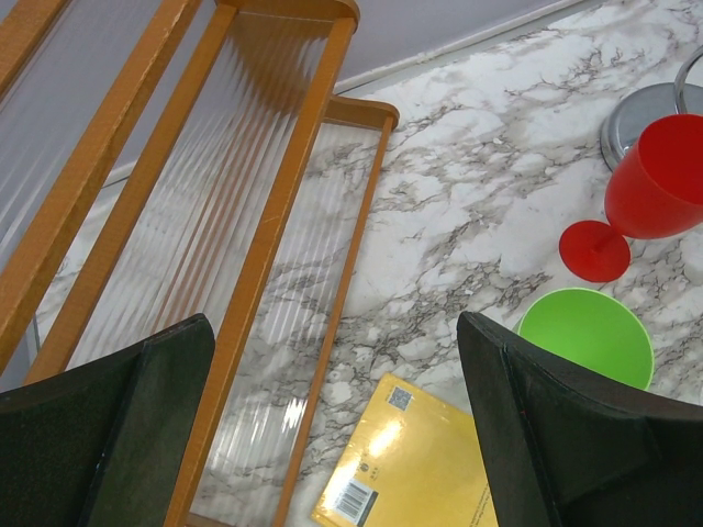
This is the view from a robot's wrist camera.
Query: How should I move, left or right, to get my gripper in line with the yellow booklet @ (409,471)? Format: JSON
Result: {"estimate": "right"}
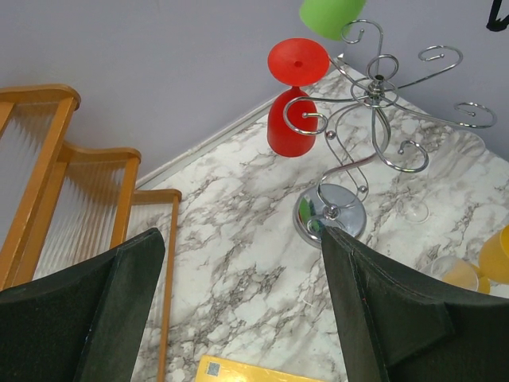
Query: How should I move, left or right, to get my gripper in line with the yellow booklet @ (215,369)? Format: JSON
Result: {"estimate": "left"}
